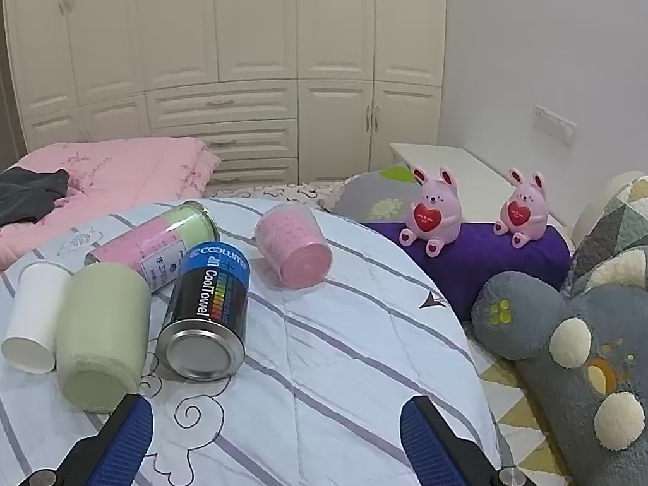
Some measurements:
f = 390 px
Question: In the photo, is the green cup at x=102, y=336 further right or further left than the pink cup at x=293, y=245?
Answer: left

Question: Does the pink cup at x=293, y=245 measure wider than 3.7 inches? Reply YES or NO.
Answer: NO

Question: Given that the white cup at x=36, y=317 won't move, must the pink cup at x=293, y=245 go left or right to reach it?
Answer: left

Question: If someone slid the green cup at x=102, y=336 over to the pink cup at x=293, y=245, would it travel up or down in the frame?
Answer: up

